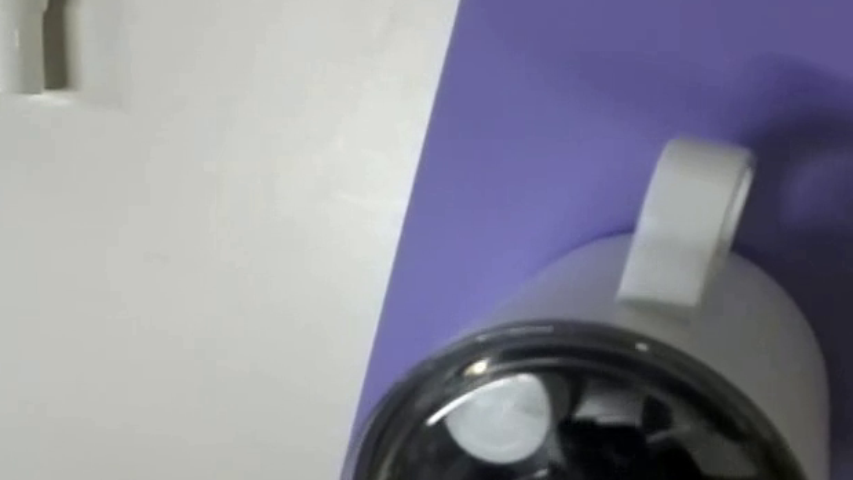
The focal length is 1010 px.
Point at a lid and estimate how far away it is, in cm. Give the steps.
Location: (473, 451)
Edge pixels: (362, 440), (779, 436)
Size in the image = √((779 − 362)² + (440 − 436)²) = 417 px
Actual size ≈ 7.5 cm
Depth = focal length × actual size / size in the image = 1010 × 7.5 / 417 = 18.2 cm
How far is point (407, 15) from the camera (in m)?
0.27
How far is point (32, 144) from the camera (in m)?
0.32
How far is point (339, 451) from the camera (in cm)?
31.6
